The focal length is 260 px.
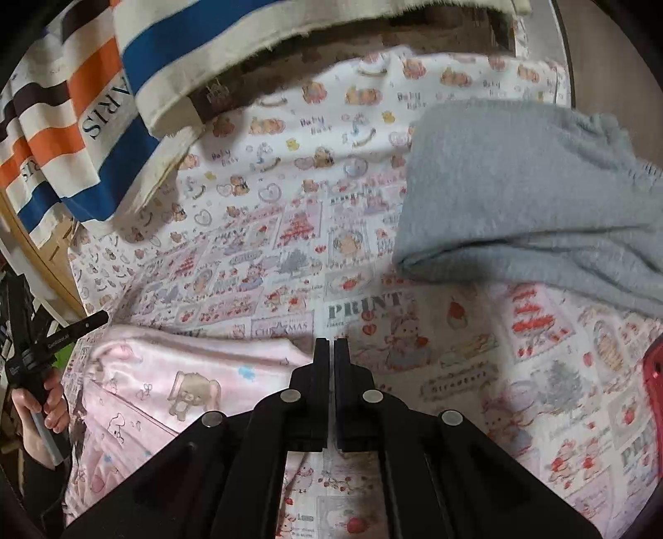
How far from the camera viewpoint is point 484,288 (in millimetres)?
149

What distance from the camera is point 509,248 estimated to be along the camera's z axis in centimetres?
13.4

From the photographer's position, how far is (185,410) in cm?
13.6

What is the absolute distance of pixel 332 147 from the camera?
0.984 feet

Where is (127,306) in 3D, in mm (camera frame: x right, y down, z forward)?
(-324, 42, 306)

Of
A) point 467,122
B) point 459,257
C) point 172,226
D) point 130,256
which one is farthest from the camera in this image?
point 130,256

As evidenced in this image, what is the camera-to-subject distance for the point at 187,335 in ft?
0.70

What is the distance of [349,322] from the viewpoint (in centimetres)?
17.0

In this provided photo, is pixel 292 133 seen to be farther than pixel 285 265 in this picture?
Yes

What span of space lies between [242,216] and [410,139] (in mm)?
261

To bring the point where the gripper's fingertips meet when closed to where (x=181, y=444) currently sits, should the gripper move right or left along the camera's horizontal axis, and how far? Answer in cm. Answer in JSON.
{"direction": "left", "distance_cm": 4.4}

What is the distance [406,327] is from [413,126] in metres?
0.27

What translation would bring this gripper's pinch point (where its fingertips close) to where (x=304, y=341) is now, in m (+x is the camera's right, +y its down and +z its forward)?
(-0.020, 0.006, 0.043)

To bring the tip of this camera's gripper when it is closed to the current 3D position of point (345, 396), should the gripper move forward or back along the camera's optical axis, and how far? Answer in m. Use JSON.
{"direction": "back", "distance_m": 0.046}

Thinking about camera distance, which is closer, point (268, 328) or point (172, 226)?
point (268, 328)

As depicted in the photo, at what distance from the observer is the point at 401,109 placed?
265 mm

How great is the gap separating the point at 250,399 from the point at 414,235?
0.14 metres

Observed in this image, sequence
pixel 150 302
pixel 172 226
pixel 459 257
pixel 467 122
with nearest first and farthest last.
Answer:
pixel 459 257, pixel 467 122, pixel 150 302, pixel 172 226

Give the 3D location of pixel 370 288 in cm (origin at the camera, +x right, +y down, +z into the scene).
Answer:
(2.8, 0.6, 18.5)

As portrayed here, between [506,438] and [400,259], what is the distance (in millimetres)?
129

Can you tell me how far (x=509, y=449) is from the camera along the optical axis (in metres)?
0.08

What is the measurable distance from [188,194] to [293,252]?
24.2 centimetres

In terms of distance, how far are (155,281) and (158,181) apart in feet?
0.49

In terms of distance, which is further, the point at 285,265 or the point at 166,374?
the point at 285,265

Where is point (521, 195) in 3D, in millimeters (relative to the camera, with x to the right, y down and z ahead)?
(115, -51, 117)

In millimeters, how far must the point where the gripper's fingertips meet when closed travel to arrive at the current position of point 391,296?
64

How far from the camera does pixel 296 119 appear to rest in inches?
10.83
